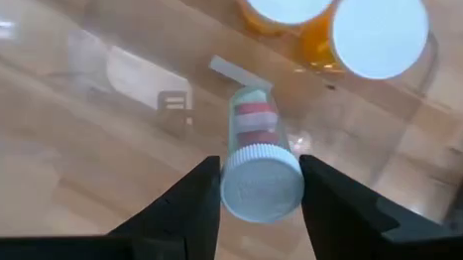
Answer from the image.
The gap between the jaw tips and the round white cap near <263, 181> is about 1.4 cm.
